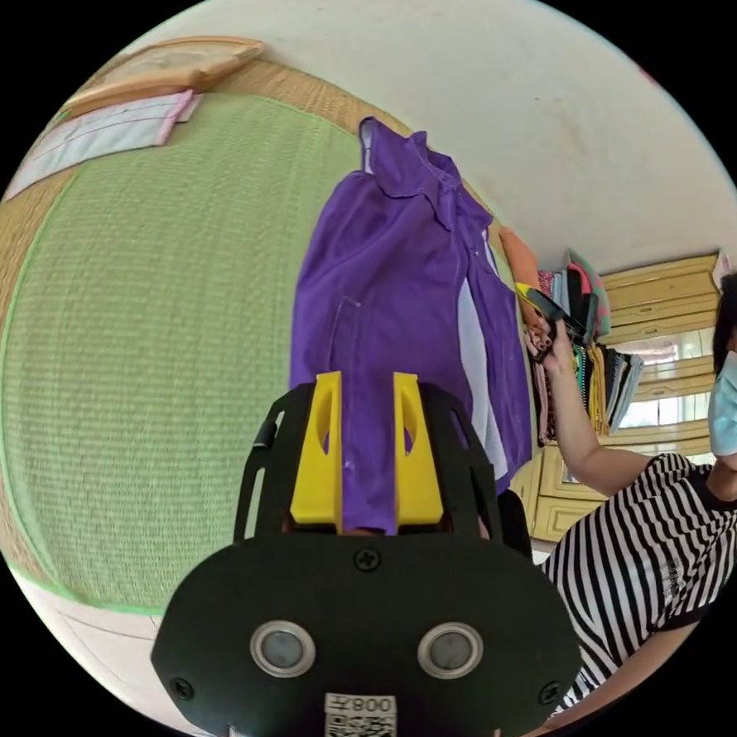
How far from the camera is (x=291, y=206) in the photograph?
22.5 cm

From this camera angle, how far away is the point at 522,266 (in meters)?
0.776

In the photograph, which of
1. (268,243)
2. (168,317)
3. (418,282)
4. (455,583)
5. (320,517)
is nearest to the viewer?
(455,583)

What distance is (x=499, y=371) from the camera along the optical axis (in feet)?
1.429

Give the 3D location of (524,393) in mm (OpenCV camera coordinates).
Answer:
(461, 68, 595)

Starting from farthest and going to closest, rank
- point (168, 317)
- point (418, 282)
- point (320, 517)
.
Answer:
point (418, 282) > point (168, 317) > point (320, 517)

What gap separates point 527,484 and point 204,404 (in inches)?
82.12

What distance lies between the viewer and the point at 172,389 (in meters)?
0.138

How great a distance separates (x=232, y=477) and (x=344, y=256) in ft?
0.795

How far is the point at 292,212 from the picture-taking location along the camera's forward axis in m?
0.225

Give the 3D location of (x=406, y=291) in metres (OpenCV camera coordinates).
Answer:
(0.049, -0.101, 0.297)

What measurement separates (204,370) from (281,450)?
0.416ft

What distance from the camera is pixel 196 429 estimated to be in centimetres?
14.5

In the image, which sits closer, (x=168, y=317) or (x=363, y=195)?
(x=168, y=317)

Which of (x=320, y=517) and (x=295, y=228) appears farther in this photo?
(x=295, y=228)

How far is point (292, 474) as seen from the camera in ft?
0.231

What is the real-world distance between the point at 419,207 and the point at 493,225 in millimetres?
701

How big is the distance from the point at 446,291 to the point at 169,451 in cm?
39.5

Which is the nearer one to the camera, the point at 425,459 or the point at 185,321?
the point at 425,459

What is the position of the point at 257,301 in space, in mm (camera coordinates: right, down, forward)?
(-99, -61, 191)

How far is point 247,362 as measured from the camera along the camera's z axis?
179 millimetres

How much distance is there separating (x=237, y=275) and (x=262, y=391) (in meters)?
0.107

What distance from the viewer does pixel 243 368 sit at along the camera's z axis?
17.6 cm
